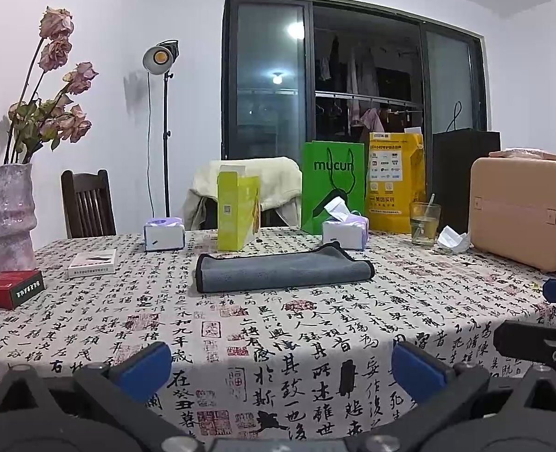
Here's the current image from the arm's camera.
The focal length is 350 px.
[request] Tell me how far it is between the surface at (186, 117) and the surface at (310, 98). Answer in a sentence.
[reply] The surface at (310, 98) lies at a distance from the surface at (186, 117) of about 93.1 centimeters.
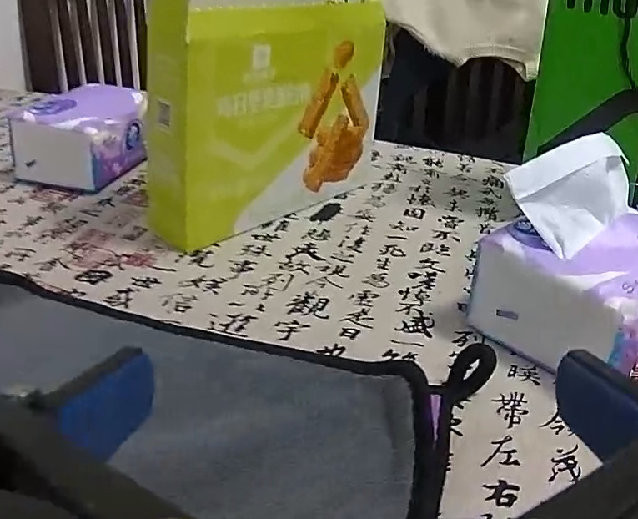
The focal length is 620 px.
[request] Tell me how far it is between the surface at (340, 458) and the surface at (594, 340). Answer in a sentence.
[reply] The surface at (594, 340) lies at a distance from the surface at (340, 458) of about 14.9 centimeters.
